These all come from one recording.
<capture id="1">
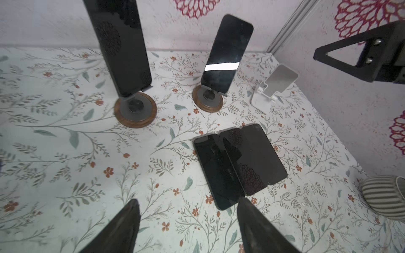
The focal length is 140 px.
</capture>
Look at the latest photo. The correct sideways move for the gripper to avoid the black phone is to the right.
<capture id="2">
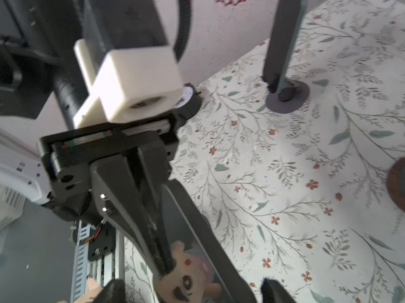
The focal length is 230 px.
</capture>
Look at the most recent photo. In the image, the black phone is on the right.
